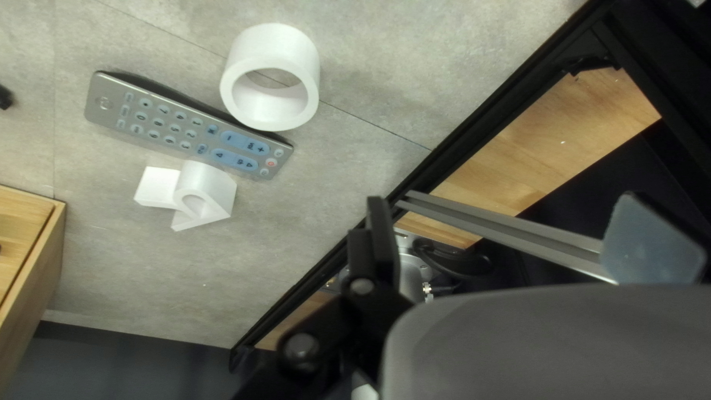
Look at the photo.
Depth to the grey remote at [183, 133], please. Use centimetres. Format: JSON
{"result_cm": 31.4}

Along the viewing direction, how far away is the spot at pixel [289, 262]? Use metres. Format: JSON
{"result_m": 0.526}

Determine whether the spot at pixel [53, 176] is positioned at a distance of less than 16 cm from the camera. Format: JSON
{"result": false}

